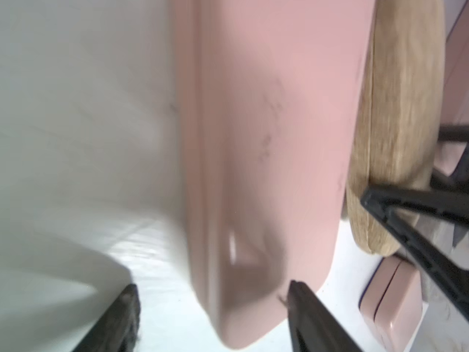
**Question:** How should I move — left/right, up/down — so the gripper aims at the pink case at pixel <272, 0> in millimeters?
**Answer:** right 15 millimeters / up 93 millimeters

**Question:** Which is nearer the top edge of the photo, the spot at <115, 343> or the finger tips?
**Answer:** the finger tips

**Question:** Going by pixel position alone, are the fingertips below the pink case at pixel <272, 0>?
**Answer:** yes

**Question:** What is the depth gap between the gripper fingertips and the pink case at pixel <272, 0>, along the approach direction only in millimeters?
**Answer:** 17 millimeters

